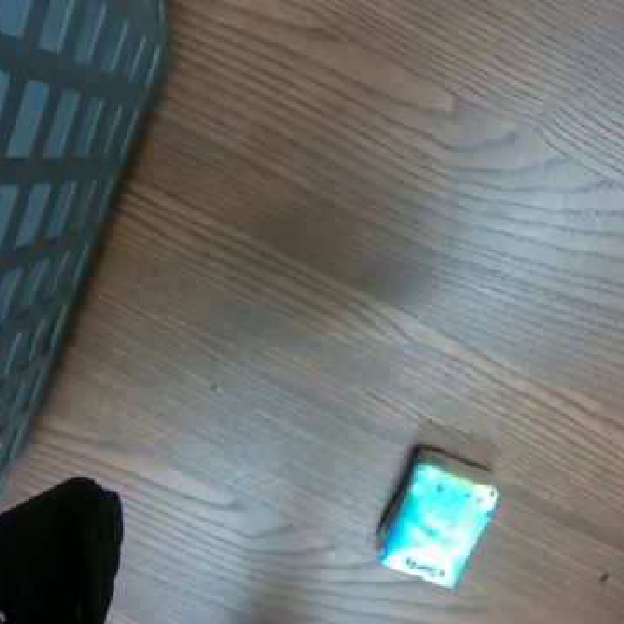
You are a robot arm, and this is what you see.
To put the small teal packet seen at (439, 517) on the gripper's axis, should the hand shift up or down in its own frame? Down.
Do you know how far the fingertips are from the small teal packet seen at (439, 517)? Approximately 26 cm.
